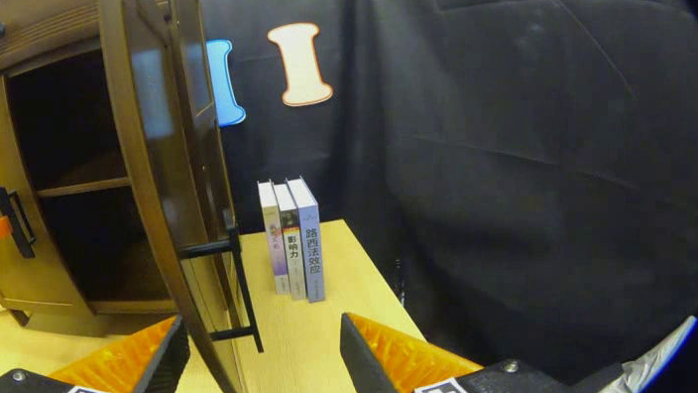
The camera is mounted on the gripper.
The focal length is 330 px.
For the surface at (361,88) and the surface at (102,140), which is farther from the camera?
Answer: the surface at (361,88)
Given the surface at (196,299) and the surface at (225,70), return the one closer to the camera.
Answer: the surface at (196,299)
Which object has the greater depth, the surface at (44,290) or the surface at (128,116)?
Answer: the surface at (44,290)
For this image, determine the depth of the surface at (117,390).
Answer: approximately 2.5 inches
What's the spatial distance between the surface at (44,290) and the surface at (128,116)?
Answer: approximately 22.4 inches
